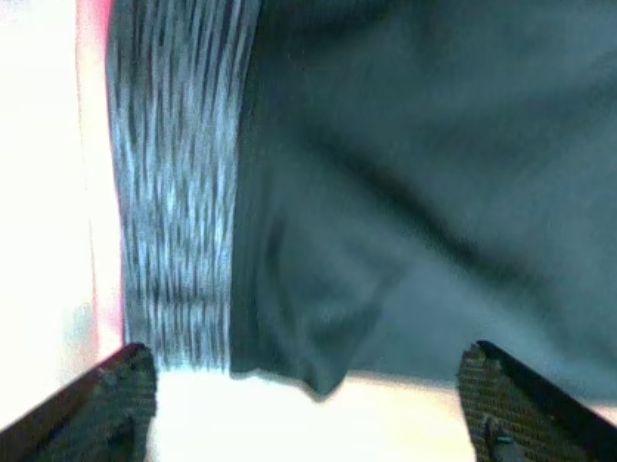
L/R of the black garment at pixel (507,188) w.r.t. gripper:
right
approach-axis distance from the gripper tips to the black garment at pixel (507,188):
9.4 centimetres
